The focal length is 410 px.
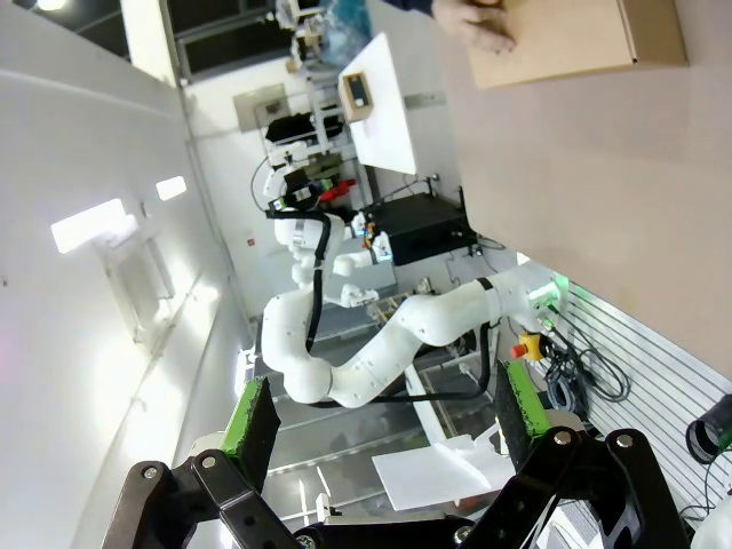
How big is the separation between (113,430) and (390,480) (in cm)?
172.0

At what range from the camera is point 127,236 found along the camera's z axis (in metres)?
2.917

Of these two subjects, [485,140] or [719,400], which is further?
[485,140]

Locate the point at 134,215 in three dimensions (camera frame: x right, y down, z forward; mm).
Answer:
(-1983, -598, 3173)

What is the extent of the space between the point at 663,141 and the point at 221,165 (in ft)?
21.638

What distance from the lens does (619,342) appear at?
2.551ft

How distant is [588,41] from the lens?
0.320 metres

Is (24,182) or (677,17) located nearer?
(677,17)

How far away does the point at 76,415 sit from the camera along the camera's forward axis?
1.685 metres

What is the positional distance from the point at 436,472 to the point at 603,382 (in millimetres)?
577

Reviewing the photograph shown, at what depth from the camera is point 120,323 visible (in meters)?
2.469

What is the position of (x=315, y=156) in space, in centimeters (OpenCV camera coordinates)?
(-76.6, -194.8, 606.9)

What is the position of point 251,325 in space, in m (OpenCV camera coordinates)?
(-1.863, 0.648, 6.591)

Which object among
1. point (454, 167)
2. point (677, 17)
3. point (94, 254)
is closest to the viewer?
point (677, 17)

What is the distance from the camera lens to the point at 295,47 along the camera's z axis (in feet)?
17.023

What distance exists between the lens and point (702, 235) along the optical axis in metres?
0.378

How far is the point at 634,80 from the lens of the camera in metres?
0.404

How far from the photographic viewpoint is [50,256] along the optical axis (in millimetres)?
1826

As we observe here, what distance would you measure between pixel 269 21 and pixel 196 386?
219.36 inches

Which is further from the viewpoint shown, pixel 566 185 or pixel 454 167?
pixel 454 167

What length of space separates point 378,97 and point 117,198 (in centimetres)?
233.6

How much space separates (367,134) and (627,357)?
1.740 m

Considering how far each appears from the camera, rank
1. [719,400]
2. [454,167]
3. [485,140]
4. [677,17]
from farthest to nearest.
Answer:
[454,167] > [485,140] > [719,400] > [677,17]
